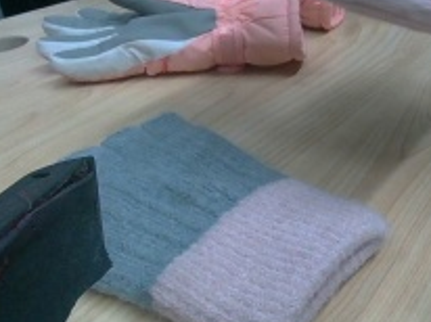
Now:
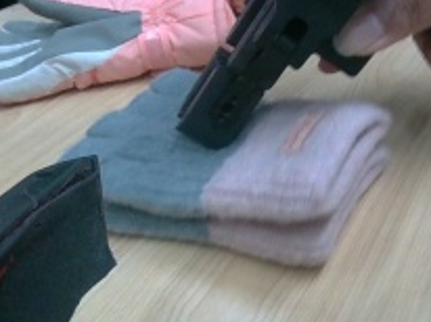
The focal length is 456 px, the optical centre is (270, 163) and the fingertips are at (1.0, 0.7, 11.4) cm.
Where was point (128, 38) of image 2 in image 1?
[202, 32]
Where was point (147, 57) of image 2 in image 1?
[218, 51]
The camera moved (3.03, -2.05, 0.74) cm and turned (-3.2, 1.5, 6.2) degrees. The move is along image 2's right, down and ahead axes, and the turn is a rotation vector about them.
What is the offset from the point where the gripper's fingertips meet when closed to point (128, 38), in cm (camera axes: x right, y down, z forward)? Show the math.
Same point in image 1: (202, 32)
Lens distortion: small
With the camera's turn undone = (202, 32) rotated by (3.2, -1.5, -6.2) degrees = (173, 12)
Shift in x = 173 - 128 = 45 px
Pixels from centre = 173 - 270 = -97 px
Depth = (focal length * move right - pixels from centre * move ahead) / shift = (456 * 3.03 - (-97) * 0.74) / 45 = (1381.68 - (-71.78)) / 45 = 1453.46 / 45 = 32.3 cm
Right of the camera = (x - centre x) * depth / focal length = (128 - 270) * 32.3 / 456 = -10.1 cm
Down from the camera = (y - centre y) * depth / focal length = (38 - 163) * 32.3 / 456 = -8.9 cm
Offset = (right, down, depth) - fingertips = (-10.1, -8.9, 32.3) - (1.0, 0.7, 11.4) = (-11.1, -9.6, 20.9) cm
Between the fingers? no
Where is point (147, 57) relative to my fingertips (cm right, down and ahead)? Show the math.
Same point in image 1: (218, 51)
Lens distortion: small
With the camera's turn undone = (218, 51) rotated by (3.2, -1.5, -6.2) degrees = (192, 30)
Shift in x = 192 - 147 = 45 px
Pixels from centre = 192 - 270 = -78 px
Depth = (focal length * move right - pixels from centre * move ahead) / shift = (456 * 3.03 - (-78) * 0.74) / 45 = (1381.68 - (-57.72)) / 45 = 1439.4 / 45 = 32.0 cm
Right of the camera = (x - centre x) * depth / focal length = (147 - 270) * 32.0 / 456 = -8.6 cm
Down from the camera = (y - centre y) * depth / focal length = (57 - 163) * 32.0 / 456 = -7.4 cm
Offset = (right, down, depth) - fingertips = (-8.6, -7.4, 32.0) - (1.0, 0.7, 11.4) = (-9.6, -8.1, 20.6) cm
Between the fingers? no
